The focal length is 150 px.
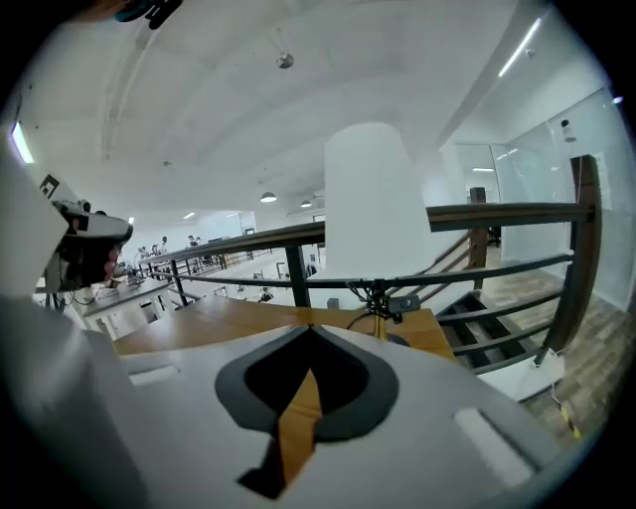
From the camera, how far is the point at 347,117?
2.738 m

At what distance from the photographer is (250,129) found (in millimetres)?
2714

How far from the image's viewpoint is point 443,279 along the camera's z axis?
400 millimetres

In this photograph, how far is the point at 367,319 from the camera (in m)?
0.391

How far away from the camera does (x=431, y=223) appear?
372 millimetres

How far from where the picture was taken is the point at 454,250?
1.466m

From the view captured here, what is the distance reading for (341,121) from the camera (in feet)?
9.436

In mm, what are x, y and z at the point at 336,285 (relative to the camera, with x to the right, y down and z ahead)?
(68, 120, 542)

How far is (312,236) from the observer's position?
1.685 feet

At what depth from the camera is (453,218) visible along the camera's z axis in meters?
0.342
